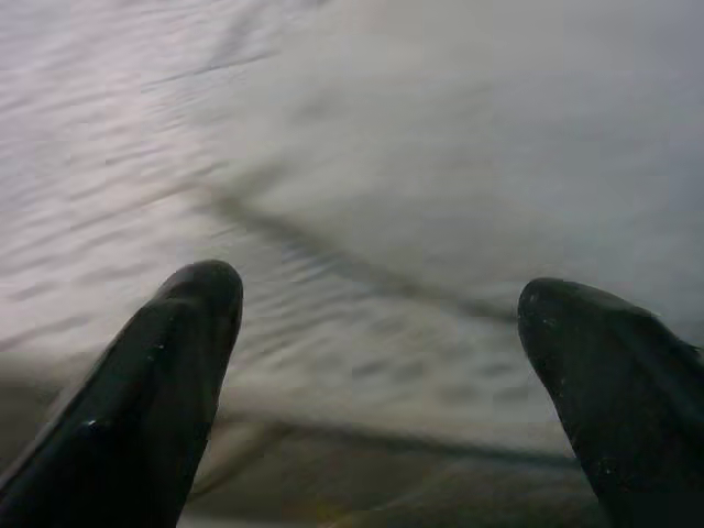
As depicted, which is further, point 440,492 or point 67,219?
point 67,219

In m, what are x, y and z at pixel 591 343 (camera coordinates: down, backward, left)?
(0.014, -0.076, -0.040)

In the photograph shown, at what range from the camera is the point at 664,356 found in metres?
0.07

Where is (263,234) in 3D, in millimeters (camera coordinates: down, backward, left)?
(-12, -196, 41)

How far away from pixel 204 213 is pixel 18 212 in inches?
3.07

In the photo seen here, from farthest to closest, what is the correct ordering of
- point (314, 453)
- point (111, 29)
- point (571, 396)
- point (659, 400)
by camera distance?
point (111, 29)
point (314, 453)
point (571, 396)
point (659, 400)

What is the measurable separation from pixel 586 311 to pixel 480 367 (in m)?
0.09

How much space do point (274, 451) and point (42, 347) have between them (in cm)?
9.0

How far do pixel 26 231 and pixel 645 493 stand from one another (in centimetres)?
22.2

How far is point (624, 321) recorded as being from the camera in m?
0.07

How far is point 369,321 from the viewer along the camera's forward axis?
0.17 metres

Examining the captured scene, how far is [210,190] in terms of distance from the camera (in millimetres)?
209

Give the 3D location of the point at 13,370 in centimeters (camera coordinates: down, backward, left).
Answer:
(3.6, -15.2, 11.7)

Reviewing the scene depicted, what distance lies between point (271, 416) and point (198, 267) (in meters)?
0.08

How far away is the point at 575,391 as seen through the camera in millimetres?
81

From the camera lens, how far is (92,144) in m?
0.22

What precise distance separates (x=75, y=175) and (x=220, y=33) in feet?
0.53

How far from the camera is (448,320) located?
0.18 metres

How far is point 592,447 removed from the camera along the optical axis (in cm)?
7.6

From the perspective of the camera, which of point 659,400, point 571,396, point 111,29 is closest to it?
point 659,400

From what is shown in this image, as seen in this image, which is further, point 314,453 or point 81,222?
point 81,222

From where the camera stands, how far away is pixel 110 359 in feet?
0.21
